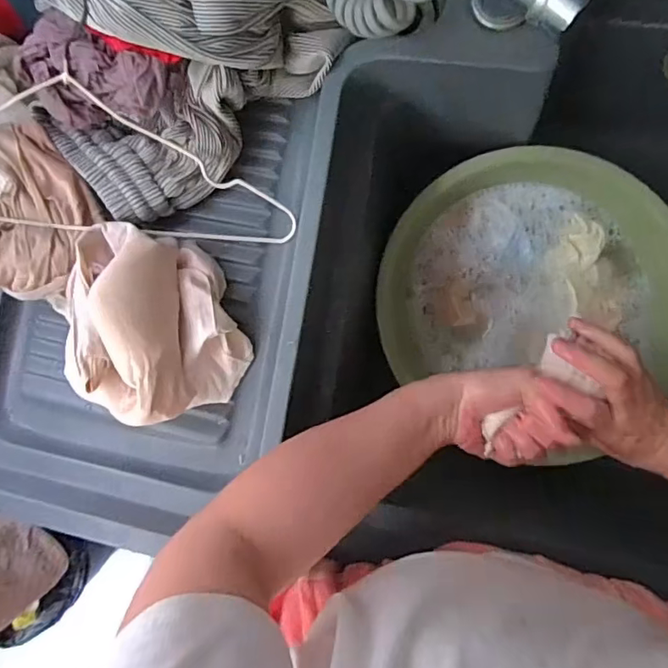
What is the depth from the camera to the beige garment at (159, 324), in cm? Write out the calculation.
Edge pixels: (133, 225), (133, 427)
True size parallel to the image plane ≈ 17.2 cm
Size in pixels = 427 - 225 = 202 px
Focal length ≈ 530 px
Distance from the camera = focal length · true size / size in pixels = 530 · 17.2 / 202 = 45.1 cm
